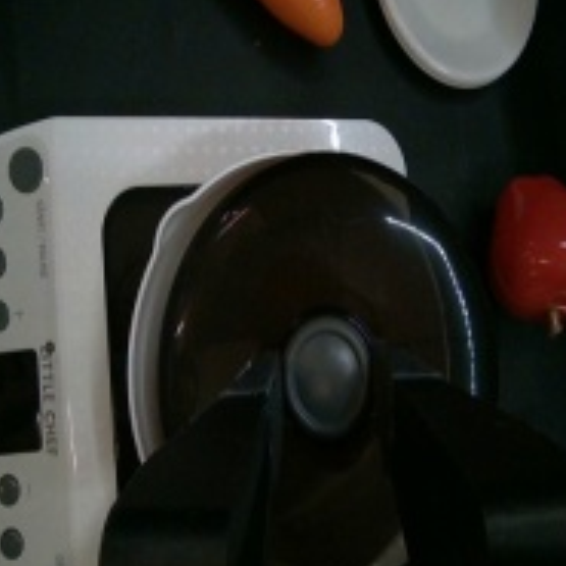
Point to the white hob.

(38,353)

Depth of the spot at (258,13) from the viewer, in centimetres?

Somewhere near 20.9 cm.

